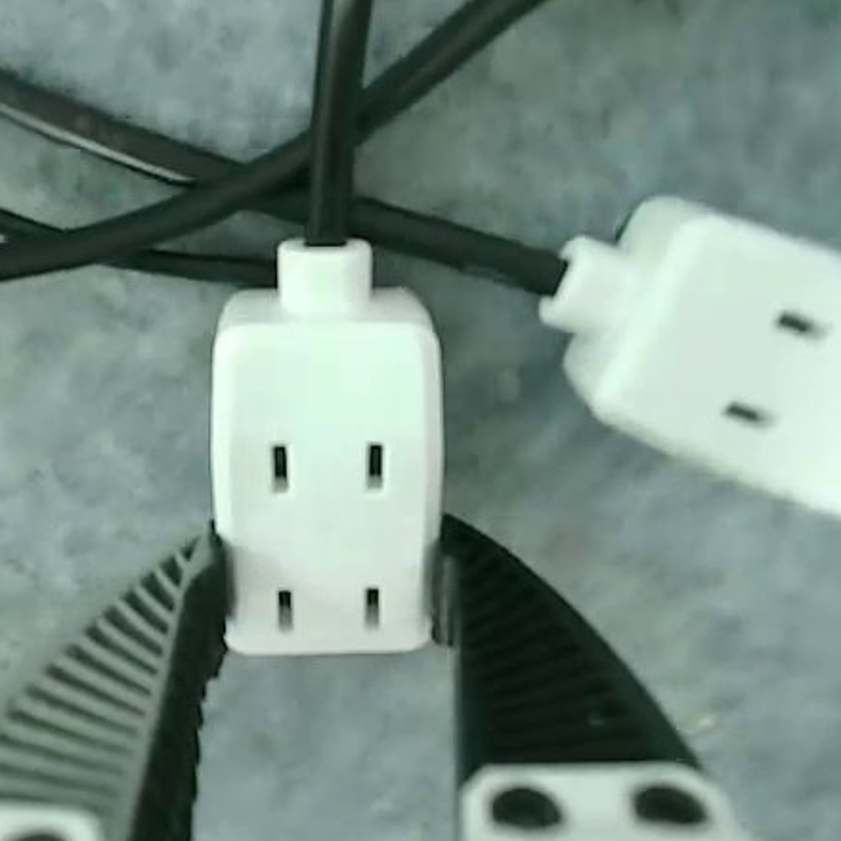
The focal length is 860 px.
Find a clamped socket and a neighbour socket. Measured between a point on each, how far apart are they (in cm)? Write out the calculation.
Clamped socket: pixel (322, 471), depth ≈ 9.6 cm
Neighbour socket: pixel (771, 385), depth ≈ 9.7 cm
Gap across the image ≈ 5.1 cm
Depth gap = 9.7 − 9.6 = 0.1 cm
Total distance = √(gap across the image² + depth gap²) = √(5.1² + 0.1²) = 5.1 cm
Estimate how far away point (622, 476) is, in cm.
12.3
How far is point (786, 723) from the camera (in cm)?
14.2
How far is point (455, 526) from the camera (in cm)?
11.3
